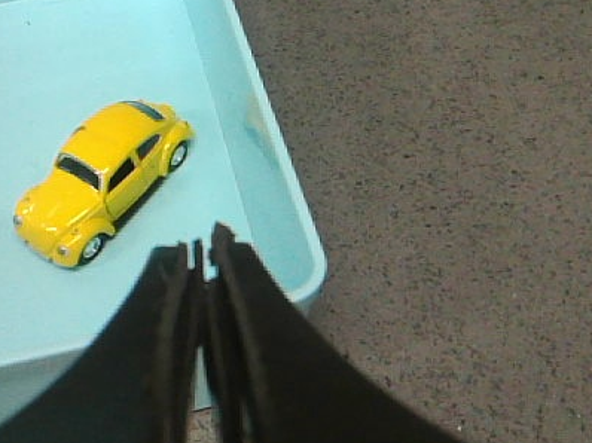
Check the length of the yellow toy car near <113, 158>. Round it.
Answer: 10 cm
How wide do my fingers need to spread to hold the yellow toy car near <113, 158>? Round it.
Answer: 5 cm
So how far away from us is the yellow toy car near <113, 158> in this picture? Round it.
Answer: 36 cm
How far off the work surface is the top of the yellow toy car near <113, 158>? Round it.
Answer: 4 cm
